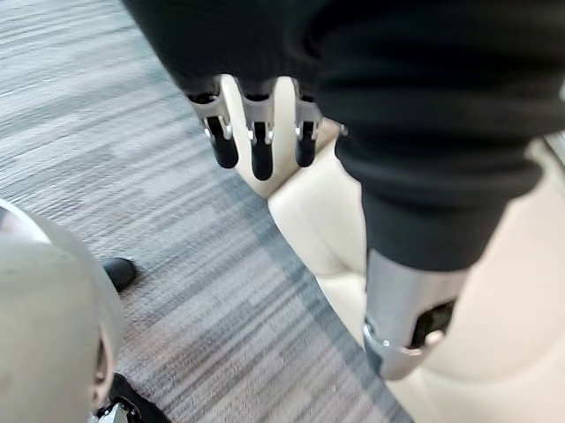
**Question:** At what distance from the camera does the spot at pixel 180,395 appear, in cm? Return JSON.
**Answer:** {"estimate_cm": 50.7}

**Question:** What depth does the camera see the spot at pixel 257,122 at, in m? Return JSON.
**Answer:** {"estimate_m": 0.147}

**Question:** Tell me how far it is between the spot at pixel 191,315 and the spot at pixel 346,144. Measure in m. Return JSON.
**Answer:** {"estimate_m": 0.573}

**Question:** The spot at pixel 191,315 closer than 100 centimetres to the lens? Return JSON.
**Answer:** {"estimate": true}

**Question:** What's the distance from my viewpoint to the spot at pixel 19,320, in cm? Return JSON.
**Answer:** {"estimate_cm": 13.2}

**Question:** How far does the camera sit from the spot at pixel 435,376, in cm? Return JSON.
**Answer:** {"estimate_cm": 41.0}

